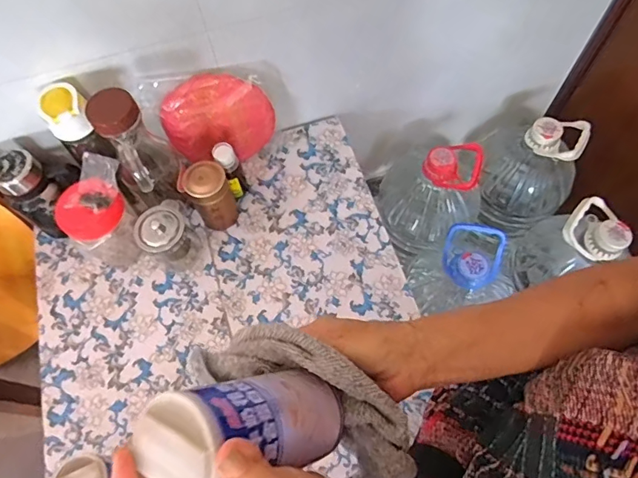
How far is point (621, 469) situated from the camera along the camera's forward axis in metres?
0.22

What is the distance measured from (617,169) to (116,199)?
94.5 centimetres

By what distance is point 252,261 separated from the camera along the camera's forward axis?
784 millimetres

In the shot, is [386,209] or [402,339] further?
[386,209]

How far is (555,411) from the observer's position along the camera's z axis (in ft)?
0.94

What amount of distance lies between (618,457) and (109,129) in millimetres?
620

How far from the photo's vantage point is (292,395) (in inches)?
11.75

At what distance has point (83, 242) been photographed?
0.71m

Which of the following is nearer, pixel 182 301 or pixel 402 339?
pixel 402 339

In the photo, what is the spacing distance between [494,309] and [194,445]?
0.746ft

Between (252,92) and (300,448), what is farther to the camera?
(252,92)

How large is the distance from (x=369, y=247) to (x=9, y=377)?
41.44 inches

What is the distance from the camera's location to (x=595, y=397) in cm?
26.9

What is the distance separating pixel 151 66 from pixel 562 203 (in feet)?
2.83

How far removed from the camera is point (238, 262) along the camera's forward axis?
78.6 centimetres

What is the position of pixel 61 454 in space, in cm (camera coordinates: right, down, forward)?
(-37.1, 31.0, 68.3)

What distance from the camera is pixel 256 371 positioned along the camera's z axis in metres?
0.34

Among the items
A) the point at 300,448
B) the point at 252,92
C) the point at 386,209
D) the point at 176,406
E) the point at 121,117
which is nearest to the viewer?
the point at 176,406

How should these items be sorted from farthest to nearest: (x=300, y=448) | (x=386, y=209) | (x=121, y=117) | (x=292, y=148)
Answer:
1. (x=386, y=209)
2. (x=292, y=148)
3. (x=121, y=117)
4. (x=300, y=448)

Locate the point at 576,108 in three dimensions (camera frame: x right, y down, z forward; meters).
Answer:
(0.522, -0.266, 0.961)

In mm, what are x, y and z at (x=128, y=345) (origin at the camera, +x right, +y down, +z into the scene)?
(-298, 166, 740)

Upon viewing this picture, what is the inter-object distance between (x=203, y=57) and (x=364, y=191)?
337mm

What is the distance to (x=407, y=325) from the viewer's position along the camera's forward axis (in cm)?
34.4
